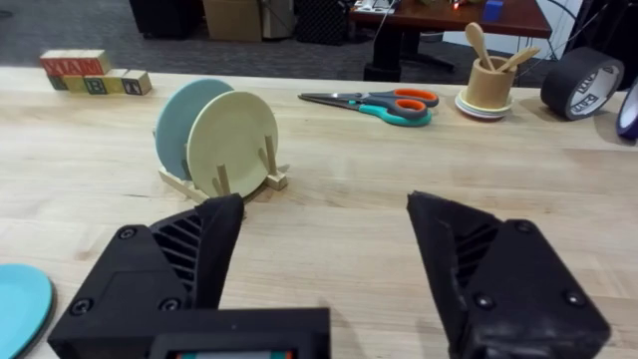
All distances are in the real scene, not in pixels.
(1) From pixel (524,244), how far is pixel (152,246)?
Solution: My estimate is 13.2 cm.
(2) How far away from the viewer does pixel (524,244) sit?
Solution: Its depth is about 12.7 cm.
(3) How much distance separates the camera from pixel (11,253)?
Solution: Approximately 35.0 cm.
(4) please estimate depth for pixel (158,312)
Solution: 10.3 cm.
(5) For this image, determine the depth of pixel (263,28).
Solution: Depth: 314.9 cm.
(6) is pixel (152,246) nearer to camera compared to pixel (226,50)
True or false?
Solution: true
